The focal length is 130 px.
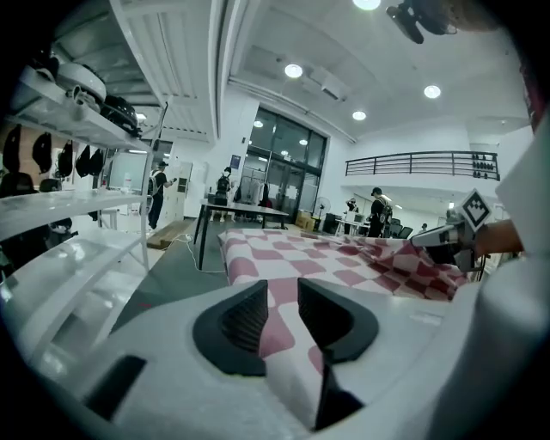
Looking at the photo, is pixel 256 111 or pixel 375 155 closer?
pixel 256 111

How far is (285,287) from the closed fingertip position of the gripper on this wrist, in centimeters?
12.3

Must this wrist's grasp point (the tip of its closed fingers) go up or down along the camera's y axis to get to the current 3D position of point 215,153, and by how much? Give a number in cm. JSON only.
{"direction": "up", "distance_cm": 214.0}

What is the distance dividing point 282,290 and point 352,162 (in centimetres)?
707.4

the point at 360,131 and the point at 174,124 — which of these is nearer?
the point at 174,124

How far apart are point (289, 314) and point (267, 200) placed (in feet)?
14.842

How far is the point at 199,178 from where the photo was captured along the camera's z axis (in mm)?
3406

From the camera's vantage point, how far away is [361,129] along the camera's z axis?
4931mm

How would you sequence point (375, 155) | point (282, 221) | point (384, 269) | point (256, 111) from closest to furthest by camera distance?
point (384, 269) < point (282, 221) < point (256, 111) < point (375, 155)

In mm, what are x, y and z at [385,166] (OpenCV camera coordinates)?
(4263, -2068, 4180)

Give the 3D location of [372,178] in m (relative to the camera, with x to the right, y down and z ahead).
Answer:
(3.867, -1.635, 4.617)

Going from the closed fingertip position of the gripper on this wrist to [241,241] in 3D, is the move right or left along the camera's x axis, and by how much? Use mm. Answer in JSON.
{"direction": "left", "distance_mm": 125}

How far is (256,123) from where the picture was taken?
4.329m

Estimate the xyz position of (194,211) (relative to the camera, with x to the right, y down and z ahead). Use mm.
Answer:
(-2518, -170, 3459)

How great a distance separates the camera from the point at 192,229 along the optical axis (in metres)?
2.488

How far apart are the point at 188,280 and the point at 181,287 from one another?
0.410ft

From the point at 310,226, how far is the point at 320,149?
3791 mm

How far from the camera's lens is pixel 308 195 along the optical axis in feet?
19.088

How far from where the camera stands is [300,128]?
5.111 metres

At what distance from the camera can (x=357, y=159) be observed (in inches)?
209.48

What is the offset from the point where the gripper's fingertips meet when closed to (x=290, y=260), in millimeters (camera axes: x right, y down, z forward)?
(19, 59, 217)

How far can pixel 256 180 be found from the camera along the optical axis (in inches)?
179.37

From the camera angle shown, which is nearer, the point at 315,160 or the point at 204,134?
the point at 204,134

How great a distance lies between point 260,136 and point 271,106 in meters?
1.297

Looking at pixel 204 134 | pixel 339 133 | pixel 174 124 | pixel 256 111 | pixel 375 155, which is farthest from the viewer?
pixel 339 133

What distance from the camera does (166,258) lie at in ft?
4.165

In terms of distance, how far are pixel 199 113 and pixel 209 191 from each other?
236.8 cm
